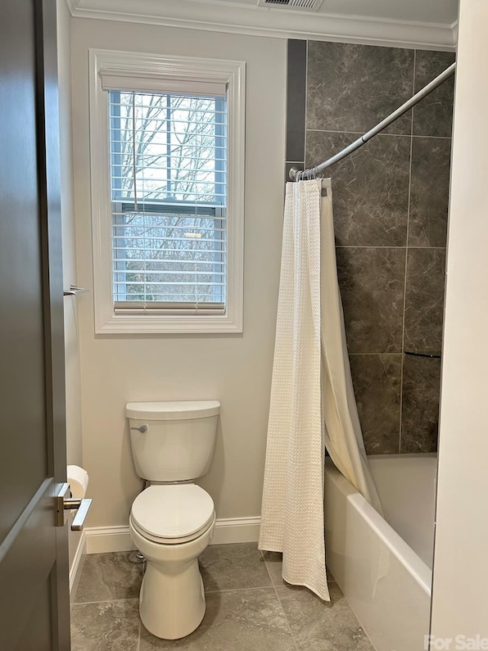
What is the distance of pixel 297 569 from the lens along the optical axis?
2.18 meters

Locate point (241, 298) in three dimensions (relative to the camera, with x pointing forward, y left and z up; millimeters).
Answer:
(2489, 14, 133)

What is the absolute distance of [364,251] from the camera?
2517 millimetres

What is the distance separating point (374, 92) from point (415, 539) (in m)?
2.16

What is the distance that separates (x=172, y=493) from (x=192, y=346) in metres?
0.70

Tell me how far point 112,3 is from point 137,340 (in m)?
1.48

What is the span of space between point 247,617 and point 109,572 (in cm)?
70

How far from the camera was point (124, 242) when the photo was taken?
2.41 m

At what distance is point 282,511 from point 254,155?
1.70 meters

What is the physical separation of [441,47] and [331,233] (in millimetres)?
1182

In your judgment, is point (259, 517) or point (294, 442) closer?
point (294, 442)

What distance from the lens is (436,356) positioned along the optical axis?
8.47 feet

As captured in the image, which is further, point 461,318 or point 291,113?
point 291,113

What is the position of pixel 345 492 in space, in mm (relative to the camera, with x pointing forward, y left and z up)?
(2145, -433, -715)

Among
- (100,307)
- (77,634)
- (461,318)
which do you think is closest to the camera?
(461,318)

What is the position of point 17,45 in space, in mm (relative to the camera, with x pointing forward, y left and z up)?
(791, 351, 434)

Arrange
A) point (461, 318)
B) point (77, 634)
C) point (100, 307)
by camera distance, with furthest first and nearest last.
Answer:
point (100, 307)
point (77, 634)
point (461, 318)

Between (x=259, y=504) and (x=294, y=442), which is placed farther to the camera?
(x=259, y=504)

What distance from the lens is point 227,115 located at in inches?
94.5

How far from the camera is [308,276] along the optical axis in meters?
2.20

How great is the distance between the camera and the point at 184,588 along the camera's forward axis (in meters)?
1.92

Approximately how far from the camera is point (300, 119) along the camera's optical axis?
2423 mm

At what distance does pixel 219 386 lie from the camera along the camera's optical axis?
8.27ft
